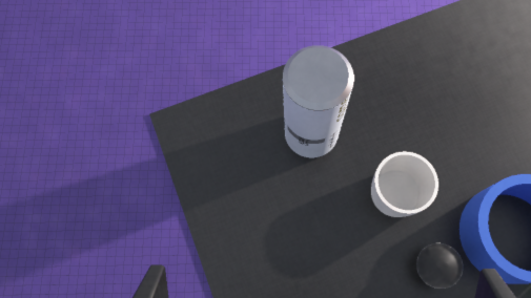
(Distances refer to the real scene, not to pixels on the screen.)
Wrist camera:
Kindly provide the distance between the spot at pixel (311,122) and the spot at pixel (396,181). 5.3 in
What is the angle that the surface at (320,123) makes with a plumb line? 0°
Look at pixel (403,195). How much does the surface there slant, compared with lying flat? 0°
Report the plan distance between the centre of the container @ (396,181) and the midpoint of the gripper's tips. 5.3 in
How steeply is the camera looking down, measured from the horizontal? 73°
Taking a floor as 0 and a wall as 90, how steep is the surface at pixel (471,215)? 90°
